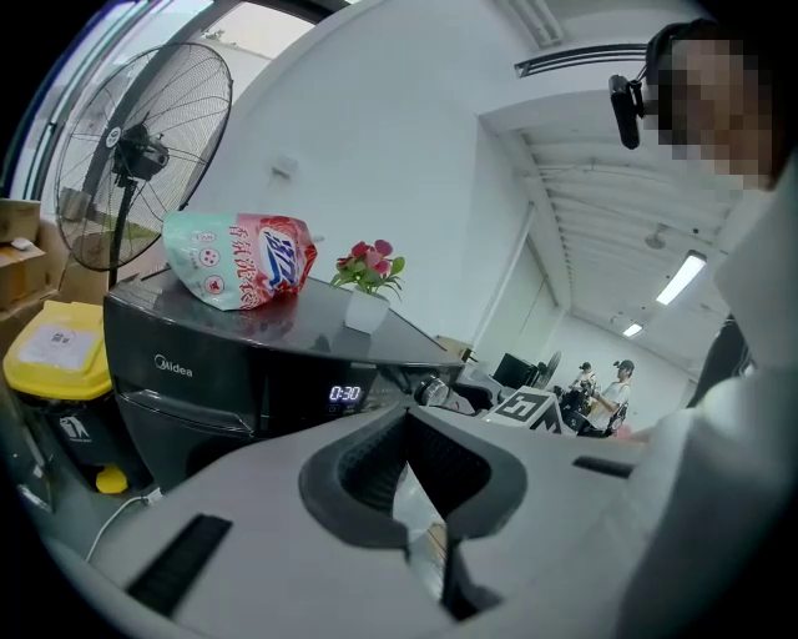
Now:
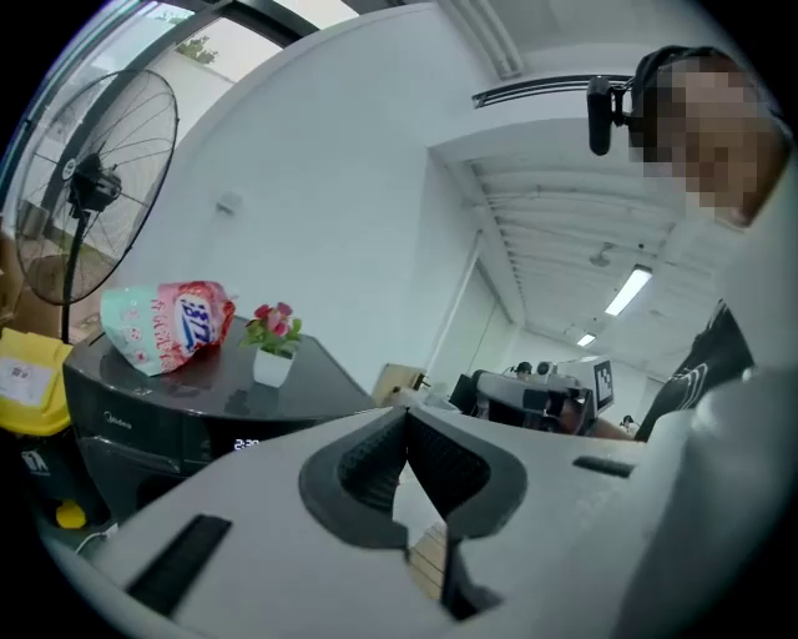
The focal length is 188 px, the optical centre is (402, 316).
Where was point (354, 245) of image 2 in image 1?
[410, 212]
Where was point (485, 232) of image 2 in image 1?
[537, 205]
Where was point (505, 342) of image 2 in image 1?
[549, 326]
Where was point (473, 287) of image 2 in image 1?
[522, 264]
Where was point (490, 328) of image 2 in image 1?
[535, 310]
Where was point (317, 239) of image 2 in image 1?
[374, 205]
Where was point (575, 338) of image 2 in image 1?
[621, 328]
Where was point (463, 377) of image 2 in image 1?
[507, 356]
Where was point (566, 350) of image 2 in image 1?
[610, 339]
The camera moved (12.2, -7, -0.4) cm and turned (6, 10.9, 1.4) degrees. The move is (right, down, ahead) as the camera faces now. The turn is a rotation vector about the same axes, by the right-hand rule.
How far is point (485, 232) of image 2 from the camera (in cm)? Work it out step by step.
Match in image 1: (537, 205)
Lens distortion: too large to triangulate
Depth ~ 203.2 cm
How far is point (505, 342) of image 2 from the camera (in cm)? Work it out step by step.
Match in image 1: (549, 326)
Lens distortion: too large to triangulate
Depth ~ 458.0 cm
